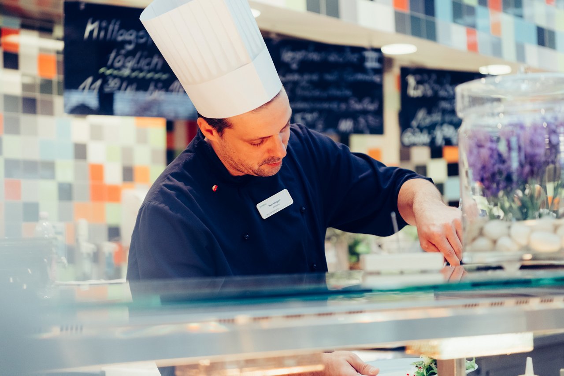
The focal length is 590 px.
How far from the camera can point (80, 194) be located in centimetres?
337

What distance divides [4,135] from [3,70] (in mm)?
350

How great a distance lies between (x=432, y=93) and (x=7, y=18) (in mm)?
2848

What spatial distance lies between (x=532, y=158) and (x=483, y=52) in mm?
3879

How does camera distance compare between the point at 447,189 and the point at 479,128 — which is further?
the point at 447,189

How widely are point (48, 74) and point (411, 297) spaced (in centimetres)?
312

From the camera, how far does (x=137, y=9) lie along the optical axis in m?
3.30

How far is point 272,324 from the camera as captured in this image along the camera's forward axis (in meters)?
0.55

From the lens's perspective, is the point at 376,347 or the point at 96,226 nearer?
the point at 376,347

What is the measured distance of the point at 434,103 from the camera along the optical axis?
4.36 m

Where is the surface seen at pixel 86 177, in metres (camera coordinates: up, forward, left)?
(0.06, 3.40, 1.12)

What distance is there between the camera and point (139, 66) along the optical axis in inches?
131

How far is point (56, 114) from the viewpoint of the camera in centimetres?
332

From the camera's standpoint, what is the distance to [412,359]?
1.07 m

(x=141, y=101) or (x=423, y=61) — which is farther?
(x=423, y=61)

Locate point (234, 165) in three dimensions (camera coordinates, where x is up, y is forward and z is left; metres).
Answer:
(0.06, 1.45, 0.12)

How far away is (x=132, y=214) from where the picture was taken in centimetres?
300

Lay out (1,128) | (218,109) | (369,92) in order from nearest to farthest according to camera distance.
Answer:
(218,109) < (1,128) < (369,92)

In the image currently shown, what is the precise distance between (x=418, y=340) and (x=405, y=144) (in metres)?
3.80

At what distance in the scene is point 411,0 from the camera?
3955mm

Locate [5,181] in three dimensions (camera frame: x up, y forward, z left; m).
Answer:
(0.04, 3.17, 1.48)

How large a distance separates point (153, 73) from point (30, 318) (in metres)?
3.01

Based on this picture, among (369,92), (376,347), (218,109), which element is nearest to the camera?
(376,347)
